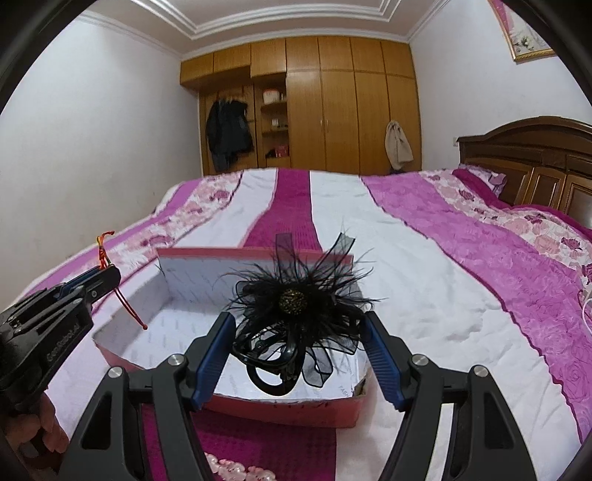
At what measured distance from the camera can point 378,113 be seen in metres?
2.08

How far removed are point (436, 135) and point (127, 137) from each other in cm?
304.5

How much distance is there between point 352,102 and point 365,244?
7.746ft

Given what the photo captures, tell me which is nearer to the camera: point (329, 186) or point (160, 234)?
point (160, 234)

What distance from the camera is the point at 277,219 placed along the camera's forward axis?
68.9cm

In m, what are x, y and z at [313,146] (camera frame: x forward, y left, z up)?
(2.300, -0.197, 1.220)

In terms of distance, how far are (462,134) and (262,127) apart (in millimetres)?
2389

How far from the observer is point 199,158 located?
2.84 metres

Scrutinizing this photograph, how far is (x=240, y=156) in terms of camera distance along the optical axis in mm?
2838

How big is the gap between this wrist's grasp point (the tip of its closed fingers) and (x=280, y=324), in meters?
0.02

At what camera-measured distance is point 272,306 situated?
0.11 metres

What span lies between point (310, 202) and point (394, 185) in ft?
1.48

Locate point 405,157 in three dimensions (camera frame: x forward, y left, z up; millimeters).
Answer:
(2185, -1241, 1126)

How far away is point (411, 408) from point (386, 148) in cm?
267.4

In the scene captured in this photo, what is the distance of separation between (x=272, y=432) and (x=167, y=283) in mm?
257

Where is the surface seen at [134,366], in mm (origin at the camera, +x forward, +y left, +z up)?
(138, 136, -92)

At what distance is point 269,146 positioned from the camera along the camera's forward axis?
108.12 inches

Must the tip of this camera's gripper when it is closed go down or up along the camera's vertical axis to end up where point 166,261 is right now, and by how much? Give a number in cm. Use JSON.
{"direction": "up", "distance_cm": 3.1}

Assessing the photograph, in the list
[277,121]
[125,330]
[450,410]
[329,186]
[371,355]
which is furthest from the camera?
[277,121]

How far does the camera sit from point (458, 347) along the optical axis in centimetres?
18.8

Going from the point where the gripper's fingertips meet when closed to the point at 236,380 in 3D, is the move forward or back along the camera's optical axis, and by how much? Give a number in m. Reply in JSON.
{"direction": "forward", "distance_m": 0.056}

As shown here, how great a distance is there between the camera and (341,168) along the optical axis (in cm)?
237.7

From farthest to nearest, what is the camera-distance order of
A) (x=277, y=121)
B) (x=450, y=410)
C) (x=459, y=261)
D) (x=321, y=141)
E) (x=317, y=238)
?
(x=277, y=121)
(x=321, y=141)
(x=317, y=238)
(x=459, y=261)
(x=450, y=410)

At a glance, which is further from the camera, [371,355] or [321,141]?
[321,141]

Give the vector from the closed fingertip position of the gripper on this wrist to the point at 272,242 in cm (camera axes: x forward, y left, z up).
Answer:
(37.7, 5.5, 6.7)

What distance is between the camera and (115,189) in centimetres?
142.1

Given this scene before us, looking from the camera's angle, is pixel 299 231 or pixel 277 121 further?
pixel 277 121
